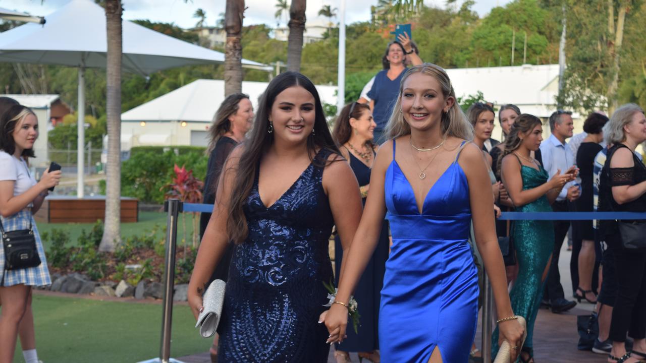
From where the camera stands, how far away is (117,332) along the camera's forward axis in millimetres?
7285

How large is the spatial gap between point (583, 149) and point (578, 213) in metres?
3.49

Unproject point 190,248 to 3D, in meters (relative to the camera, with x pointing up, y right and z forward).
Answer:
(-0.95, -1.86, 10.52)

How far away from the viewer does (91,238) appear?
11258 millimetres

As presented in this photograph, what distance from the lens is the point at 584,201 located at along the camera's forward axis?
30.6 ft

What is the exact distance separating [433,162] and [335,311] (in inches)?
33.2

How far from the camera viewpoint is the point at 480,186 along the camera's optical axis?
3.44 m

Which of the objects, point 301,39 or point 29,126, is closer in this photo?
point 29,126

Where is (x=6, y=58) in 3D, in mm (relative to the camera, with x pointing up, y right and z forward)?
(2553, -6543, 15469)

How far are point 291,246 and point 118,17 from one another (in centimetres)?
871

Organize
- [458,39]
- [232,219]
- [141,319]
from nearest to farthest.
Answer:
[232,219], [141,319], [458,39]

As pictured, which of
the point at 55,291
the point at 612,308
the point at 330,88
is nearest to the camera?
the point at 612,308

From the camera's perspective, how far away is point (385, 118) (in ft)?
27.1

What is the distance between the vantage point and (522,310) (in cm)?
589

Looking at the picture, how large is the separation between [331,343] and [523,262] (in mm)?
3016

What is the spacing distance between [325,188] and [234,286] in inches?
23.8

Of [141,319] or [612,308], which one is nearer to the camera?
[612,308]

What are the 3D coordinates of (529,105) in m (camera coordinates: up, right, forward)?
(4.54, 12.28, 44.44)

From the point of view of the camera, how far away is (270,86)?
139 inches

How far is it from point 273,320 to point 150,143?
48316 millimetres

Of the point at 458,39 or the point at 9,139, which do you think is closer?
the point at 9,139

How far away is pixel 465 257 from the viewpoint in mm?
3420

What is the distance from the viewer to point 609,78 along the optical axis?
25.0 m
